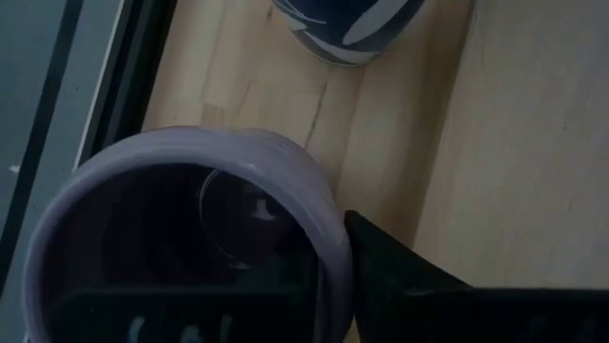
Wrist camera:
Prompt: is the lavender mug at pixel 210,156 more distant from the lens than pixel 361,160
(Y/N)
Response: N

